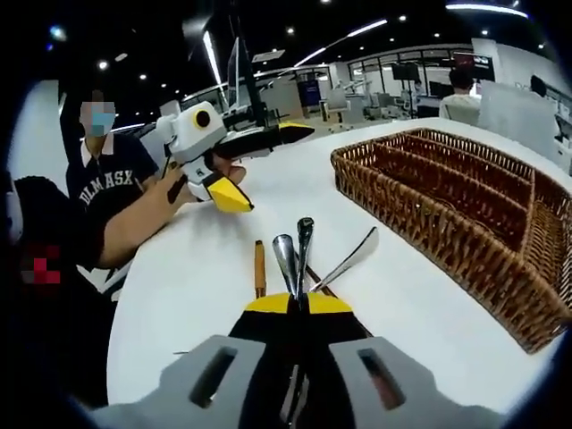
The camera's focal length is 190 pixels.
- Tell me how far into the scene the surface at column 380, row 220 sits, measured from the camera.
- 18.9 cm
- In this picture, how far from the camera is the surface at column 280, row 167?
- 40.1 cm
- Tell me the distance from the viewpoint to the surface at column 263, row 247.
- 19.5 cm
